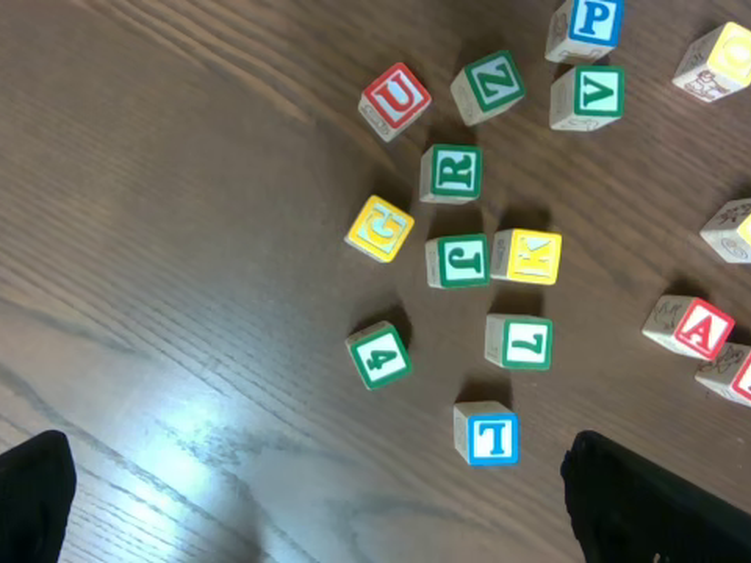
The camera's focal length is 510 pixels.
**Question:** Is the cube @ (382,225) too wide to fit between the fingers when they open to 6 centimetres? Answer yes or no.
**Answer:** no

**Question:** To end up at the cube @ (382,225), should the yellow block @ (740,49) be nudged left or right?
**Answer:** left

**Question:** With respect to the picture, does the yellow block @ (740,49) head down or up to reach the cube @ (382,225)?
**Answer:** down

